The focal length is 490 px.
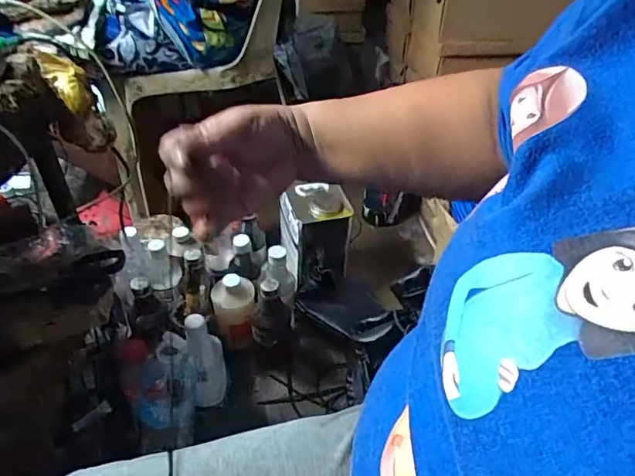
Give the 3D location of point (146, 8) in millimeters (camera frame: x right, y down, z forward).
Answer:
(-281, -377, 808)

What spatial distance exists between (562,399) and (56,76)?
0.55 m

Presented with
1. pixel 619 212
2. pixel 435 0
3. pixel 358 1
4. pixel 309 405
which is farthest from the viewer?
pixel 358 1

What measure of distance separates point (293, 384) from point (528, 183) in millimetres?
742

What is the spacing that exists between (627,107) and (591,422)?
4.57 inches

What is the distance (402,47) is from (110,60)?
692 mm

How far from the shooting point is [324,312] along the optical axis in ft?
2.85

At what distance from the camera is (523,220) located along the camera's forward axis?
17.4cm

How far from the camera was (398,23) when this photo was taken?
1180 mm

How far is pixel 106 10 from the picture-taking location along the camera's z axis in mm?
800

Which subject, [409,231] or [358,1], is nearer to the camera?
[409,231]

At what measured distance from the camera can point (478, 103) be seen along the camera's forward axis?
369 mm

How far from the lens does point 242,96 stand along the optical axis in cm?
99.6

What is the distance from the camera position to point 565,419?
0.428ft

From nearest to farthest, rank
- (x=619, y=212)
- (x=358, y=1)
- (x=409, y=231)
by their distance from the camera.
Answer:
(x=619, y=212), (x=409, y=231), (x=358, y=1)

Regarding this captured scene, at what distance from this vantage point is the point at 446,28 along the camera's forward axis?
98.3 centimetres

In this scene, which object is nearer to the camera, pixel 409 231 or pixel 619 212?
pixel 619 212

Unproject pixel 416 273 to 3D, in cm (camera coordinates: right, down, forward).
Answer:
(12.0, 4.3, 59.4)

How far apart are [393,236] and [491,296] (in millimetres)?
977

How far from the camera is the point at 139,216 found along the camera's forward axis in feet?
3.49

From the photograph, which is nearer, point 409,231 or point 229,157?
point 229,157

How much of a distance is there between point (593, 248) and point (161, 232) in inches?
36.34

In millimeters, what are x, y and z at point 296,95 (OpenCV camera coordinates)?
(-46, -307, 1059)
